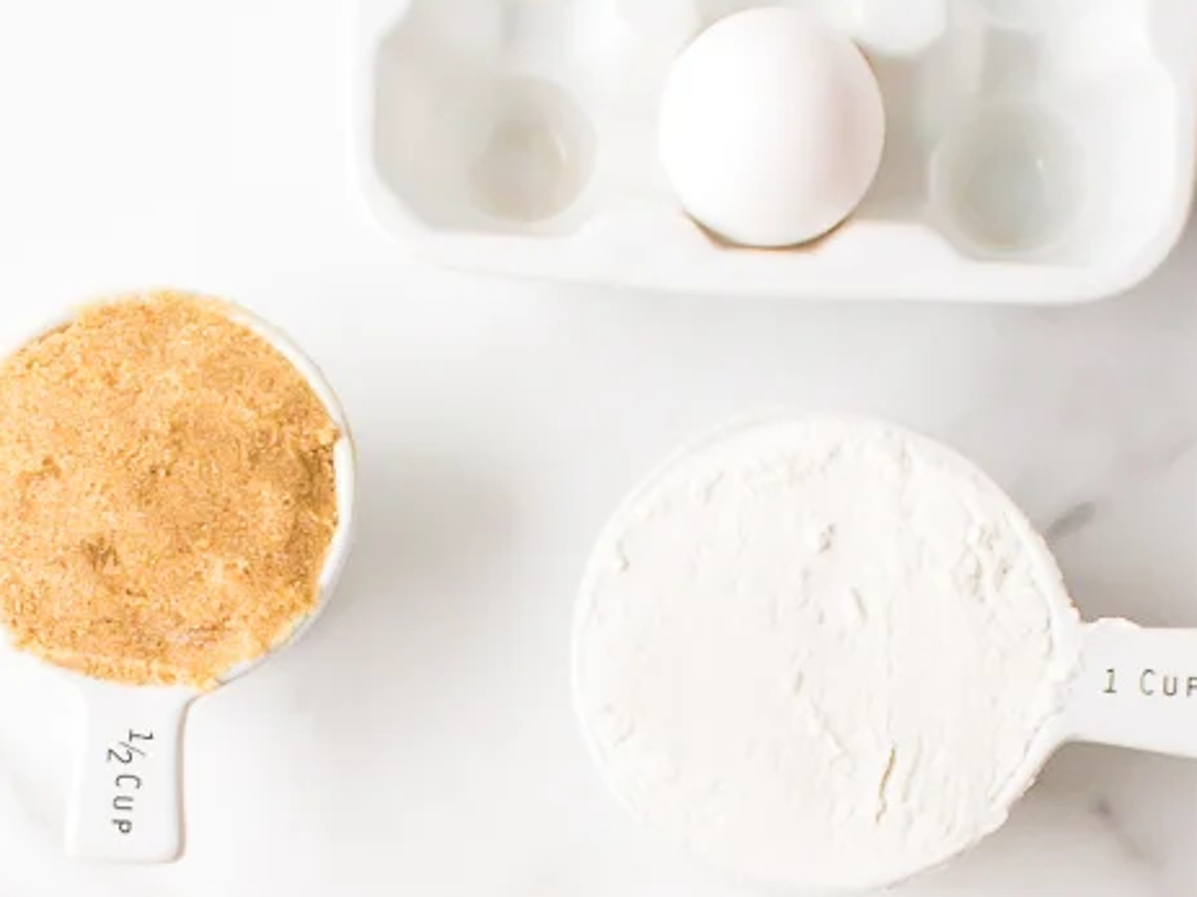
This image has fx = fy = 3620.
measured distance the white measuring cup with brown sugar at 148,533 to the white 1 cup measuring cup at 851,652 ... 14 cm
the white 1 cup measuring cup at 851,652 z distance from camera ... 68 cm
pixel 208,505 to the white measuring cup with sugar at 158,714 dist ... 4 cm
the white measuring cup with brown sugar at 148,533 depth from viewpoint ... 69 cm
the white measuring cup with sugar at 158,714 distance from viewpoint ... 69 cm
